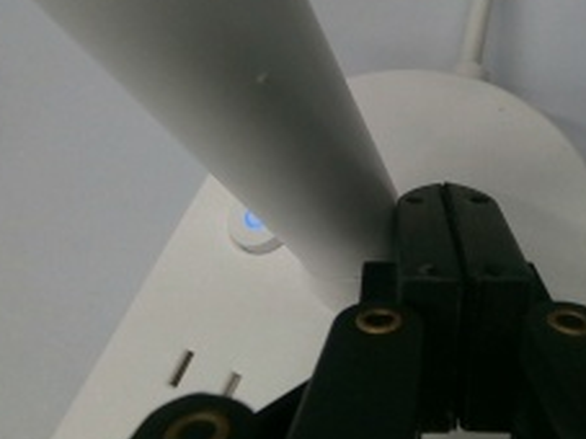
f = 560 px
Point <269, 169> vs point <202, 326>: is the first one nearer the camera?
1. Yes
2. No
1

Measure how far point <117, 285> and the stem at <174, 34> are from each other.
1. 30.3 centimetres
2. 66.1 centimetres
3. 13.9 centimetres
3

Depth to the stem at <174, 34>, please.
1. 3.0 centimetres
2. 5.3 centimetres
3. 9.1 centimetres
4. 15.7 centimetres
2

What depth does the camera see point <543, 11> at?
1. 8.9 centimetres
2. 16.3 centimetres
2

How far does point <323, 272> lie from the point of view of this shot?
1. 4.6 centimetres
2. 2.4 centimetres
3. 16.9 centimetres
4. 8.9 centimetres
4

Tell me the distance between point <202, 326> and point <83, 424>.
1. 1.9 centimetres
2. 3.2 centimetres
2

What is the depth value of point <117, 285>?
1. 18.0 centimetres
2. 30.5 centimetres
1

